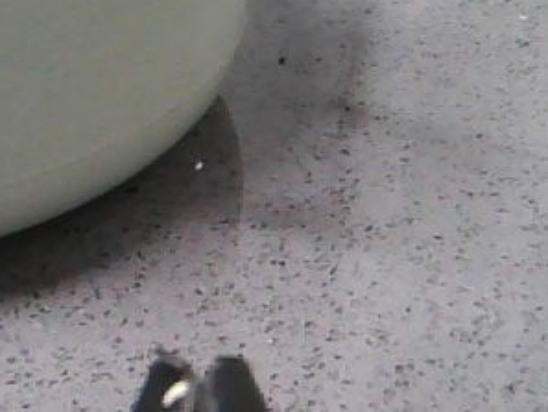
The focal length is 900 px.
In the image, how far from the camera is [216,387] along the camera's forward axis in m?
0.10

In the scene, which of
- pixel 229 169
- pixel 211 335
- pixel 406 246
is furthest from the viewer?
pixel 229 169

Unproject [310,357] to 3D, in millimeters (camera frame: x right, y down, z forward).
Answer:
(9, 38, 231)

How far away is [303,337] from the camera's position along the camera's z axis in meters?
0.24

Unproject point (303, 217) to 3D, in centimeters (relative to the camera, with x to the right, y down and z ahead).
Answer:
(0.9, 0.3, 27.5)

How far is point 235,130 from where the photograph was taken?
1.017 ft

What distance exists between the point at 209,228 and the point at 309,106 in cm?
7.8

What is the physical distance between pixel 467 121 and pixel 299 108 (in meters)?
0.06

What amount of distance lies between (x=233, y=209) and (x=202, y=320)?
0.05 m

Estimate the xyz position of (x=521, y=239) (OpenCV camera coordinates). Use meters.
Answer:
(0.072, 0.010, 0.272)

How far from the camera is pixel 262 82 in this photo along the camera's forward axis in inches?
13.24

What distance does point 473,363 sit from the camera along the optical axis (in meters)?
0.23

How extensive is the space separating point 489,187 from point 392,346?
7.9cm

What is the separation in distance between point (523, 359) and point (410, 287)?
0.114 ft

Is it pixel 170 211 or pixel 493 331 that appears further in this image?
pixel 170 211

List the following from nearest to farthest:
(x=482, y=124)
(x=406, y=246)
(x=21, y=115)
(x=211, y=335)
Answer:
1. (x=21, y=115)
2. (x=211, y=335)
3. (x=406, y=246)
4. (x=482, y=124)

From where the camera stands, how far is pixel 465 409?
22.2cm

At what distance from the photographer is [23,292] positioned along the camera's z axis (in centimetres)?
24.3

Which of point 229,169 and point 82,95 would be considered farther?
point 229,169

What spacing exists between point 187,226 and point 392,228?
0.06m

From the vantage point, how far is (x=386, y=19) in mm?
382

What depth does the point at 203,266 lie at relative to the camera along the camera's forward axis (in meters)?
0.26

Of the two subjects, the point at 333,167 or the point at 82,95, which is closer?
the point at 82,95
